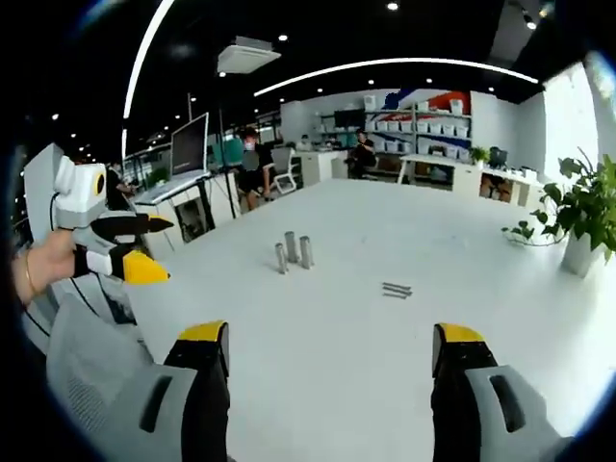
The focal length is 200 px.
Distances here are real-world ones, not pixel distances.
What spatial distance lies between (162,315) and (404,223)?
0.740 m

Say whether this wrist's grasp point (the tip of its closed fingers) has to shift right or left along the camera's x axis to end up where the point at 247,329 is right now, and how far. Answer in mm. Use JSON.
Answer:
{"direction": "left", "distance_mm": 119}

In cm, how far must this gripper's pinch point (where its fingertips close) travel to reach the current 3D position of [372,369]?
14.3

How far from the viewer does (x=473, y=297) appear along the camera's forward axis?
0.283 m

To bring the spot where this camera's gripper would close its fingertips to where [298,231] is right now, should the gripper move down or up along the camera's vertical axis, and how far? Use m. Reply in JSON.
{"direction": "up", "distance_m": 0.071}

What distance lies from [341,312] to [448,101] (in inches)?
214.23

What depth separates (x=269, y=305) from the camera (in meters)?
0.337

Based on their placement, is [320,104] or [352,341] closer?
[352,341]

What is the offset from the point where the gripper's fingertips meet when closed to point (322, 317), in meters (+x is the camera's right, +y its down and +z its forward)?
(-0.001, 0.070, 0.179)

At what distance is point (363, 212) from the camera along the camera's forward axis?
2.712ft

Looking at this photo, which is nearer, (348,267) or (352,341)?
(352,341)

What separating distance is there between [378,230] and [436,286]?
31.4cm

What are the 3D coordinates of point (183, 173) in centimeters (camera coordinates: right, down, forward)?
(-60.5, -26.6, 71.9)

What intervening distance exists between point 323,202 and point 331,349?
0.864m

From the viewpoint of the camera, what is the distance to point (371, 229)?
641mm

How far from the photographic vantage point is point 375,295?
13.46 inches

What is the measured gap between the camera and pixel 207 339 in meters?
0.109

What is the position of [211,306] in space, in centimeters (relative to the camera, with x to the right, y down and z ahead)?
(-21.0, 13.8, 33.2)

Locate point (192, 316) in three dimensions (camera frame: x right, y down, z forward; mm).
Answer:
(-239, 153, 303)

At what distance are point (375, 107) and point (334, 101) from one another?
42.92 inches

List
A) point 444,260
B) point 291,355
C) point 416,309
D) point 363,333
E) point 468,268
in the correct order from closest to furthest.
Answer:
point 291,355 → point 363,333 → point 416,309 → point 468,268 → point 444,260

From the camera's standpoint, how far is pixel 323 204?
101.0 cm

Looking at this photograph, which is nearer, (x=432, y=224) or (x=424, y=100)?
(x=432, y=224)

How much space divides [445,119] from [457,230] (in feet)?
15.578

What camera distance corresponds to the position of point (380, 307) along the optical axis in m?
0.310

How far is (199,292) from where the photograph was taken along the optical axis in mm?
375

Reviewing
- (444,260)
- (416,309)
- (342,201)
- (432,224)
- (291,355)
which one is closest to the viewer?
(291,355)
